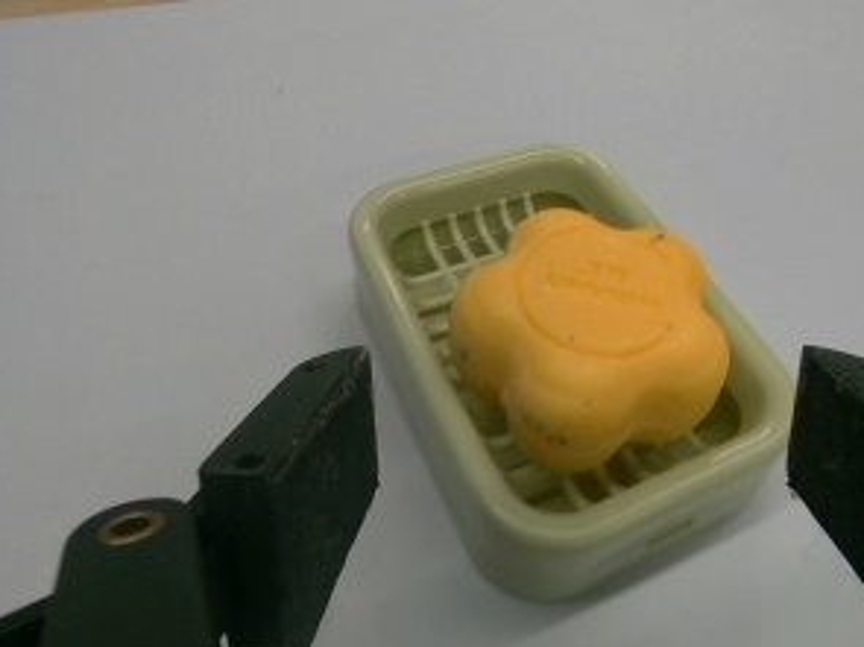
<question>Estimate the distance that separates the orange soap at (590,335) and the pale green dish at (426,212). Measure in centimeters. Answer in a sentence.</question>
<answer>I'd say 7.6 centimetres.</answer>
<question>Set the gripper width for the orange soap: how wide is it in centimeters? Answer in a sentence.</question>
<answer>I'd estimate 6.3 centimetres.</answer>
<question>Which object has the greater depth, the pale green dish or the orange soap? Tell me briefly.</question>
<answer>The pale green dish, by depth.</answer>
